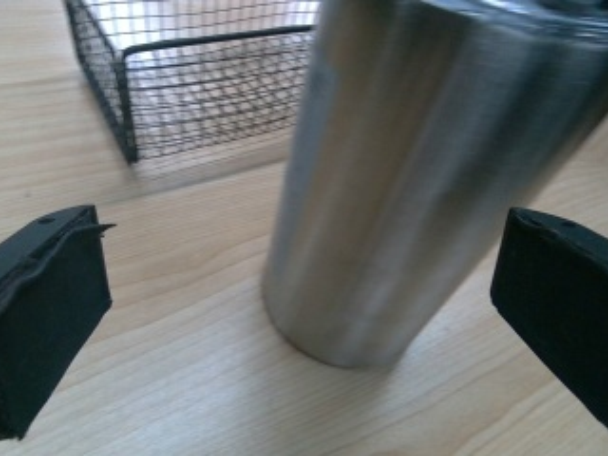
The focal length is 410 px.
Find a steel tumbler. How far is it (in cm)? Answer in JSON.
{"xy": [380, 194], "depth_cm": 12.4}
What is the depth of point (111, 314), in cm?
21.0
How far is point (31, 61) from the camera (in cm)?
34.9
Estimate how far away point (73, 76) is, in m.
0.341
